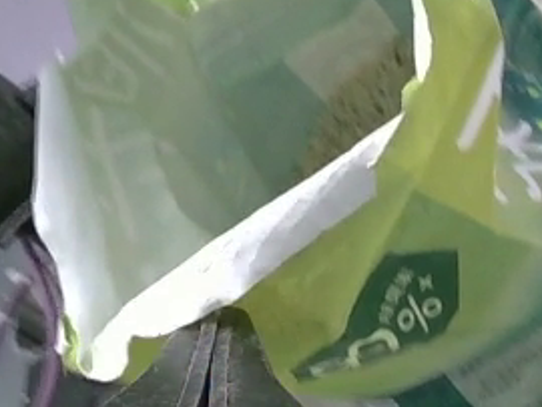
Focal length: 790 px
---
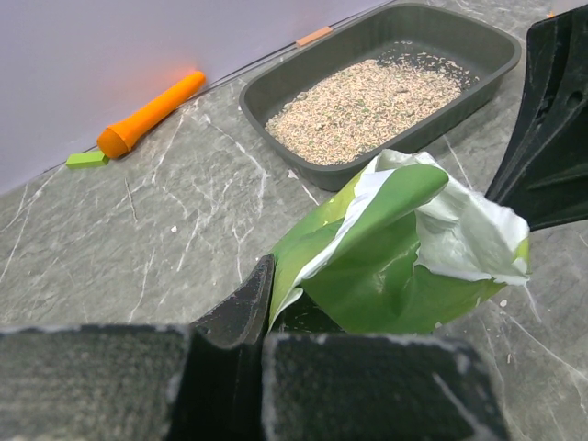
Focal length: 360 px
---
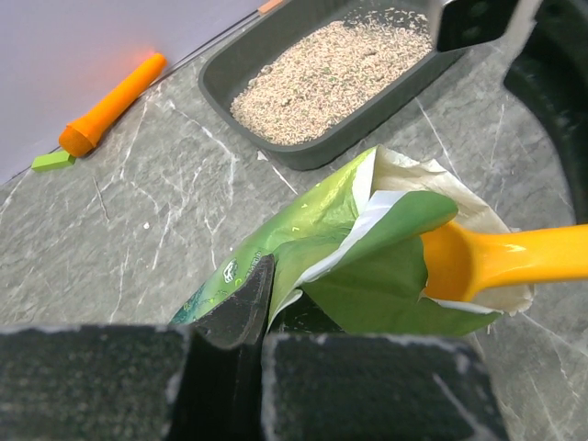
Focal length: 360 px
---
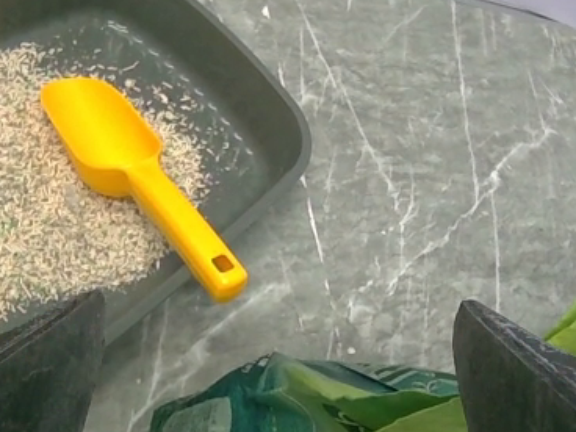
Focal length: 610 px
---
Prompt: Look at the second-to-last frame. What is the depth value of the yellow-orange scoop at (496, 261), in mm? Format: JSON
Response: {"answer_mm": 150}

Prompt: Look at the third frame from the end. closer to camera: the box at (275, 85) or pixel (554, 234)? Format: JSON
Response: {"answer": "pixel (554, 234)"}

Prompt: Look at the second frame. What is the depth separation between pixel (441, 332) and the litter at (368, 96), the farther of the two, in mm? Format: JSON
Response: {"answer_mm": 199}

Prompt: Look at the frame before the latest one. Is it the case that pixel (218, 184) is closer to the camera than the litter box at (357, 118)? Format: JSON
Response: {"answer": false}

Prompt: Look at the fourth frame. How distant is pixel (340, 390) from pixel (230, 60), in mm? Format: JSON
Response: {"answer_mm": 332}

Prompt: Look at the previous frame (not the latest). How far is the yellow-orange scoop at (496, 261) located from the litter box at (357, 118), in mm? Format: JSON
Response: {"answer_mm": 277}

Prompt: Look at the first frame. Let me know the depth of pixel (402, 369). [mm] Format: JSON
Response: {"answer_mm": 178}

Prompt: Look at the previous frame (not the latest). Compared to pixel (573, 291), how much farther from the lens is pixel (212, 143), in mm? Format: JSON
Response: {"answer_mm": 211}

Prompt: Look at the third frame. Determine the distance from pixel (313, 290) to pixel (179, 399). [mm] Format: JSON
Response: {"answer_mm": 88}

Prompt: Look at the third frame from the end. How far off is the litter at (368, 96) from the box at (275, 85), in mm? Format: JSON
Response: {"answer_mm": 145}

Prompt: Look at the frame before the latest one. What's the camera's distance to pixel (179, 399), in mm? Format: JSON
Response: {"answer_mm": 34}

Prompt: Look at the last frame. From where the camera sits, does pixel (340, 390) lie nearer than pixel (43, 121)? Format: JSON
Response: {"answer": true}

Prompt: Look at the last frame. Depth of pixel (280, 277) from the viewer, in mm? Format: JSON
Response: {"answer_mm": 482}

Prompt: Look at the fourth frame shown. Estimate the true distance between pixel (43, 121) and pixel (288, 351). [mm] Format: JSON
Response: {"answer_mm": 251}

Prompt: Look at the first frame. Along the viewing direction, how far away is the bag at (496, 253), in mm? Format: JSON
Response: {"answer_mm": 172}

